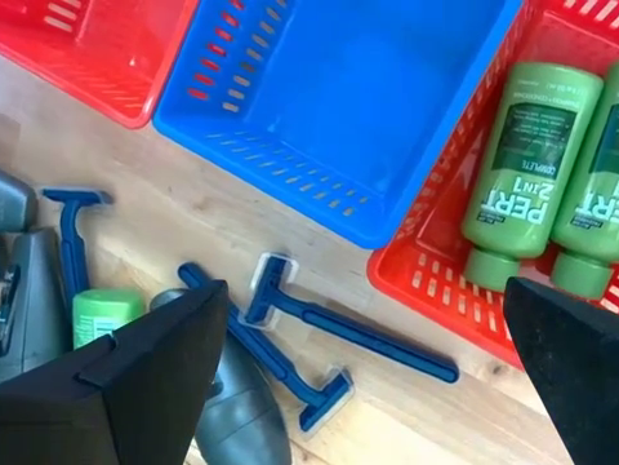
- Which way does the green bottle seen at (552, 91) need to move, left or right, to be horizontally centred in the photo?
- left
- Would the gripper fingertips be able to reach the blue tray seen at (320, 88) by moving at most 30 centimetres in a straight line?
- yep
